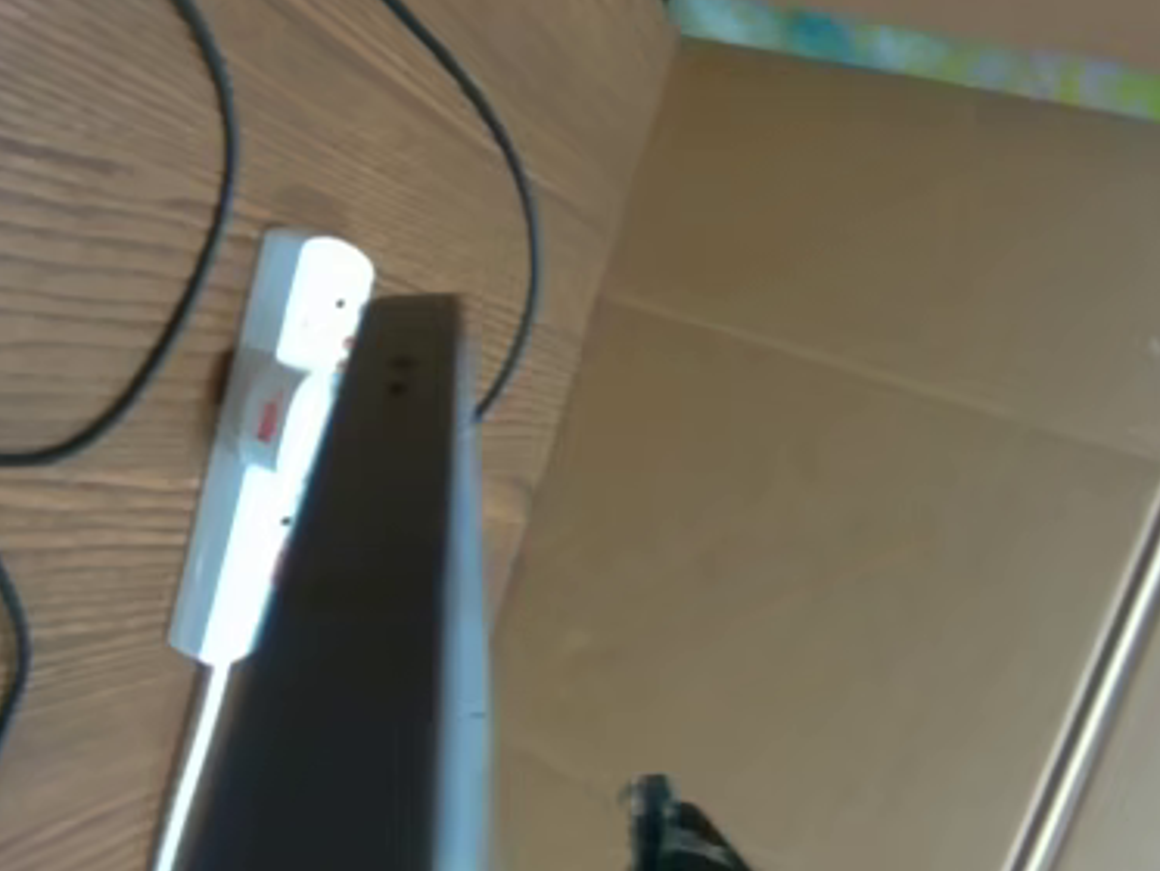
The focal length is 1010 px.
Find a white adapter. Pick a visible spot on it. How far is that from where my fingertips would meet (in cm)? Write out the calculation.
Where the fingertips would meet: at (524, 844), depth ~ 9.5 cm
White adapter: at (315, 272), depth ~ 44.6 cm
Ahead = object depth - fingertip depth = 44.6 - 9.5 = 35.1 cm
Right of the fingertips ~ -9.6 cm
Down from the fingertips ~ -12.8 cm
Total distance = sqrt(ahead**2 + right**2 + down**2) = sqrt(35.1**2 + (-9.6)**2 + (-12.8)**2) = 38.6 cm
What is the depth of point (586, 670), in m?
0.822
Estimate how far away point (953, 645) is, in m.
0.714
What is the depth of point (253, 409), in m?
0.439
